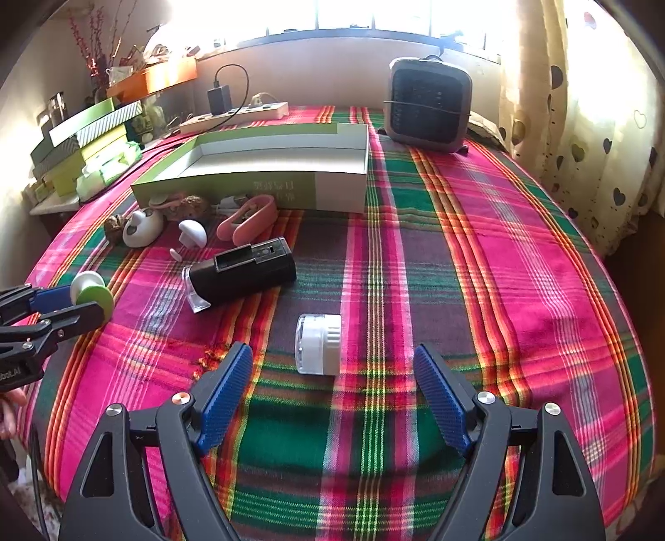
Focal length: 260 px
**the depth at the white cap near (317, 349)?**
9.9 cm.

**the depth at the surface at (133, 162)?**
34.0 cm.

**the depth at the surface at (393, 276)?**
15.5 cm.

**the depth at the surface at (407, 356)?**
12.0 cm.

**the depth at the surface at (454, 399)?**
7.0 cm.

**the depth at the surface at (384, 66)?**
44.5 cm.

